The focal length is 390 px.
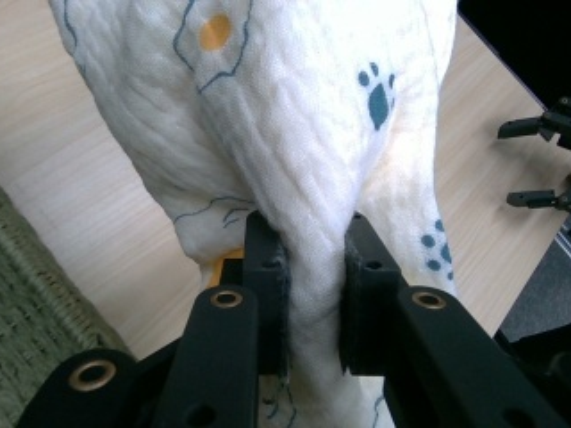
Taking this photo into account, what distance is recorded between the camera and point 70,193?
0.281m

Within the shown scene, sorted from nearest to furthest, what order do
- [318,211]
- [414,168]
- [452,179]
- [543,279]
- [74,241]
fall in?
[318,211], [414,168], [74,241], [452,179], [543,279]

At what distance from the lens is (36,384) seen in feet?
0.778

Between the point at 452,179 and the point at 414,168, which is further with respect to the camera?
the point at 452,179

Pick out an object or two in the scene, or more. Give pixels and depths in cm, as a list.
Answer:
- cloth (284, 115): 7.9 cm

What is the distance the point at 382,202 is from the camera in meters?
0.112

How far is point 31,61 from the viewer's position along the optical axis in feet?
0.974

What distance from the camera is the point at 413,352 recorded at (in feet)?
0.214

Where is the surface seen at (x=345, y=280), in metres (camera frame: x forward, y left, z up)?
(0.089, -0.013, -0.015)

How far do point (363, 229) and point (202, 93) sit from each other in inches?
1.91

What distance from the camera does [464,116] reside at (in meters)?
0.458

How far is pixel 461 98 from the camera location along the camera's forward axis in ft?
1.526

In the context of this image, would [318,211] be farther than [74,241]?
No

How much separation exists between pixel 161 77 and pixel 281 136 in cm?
3.1

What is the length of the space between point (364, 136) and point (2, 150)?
0.291 m

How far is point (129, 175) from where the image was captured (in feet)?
0.981

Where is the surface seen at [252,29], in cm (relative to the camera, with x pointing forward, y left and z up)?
(7.5, 0.7, 3.6)
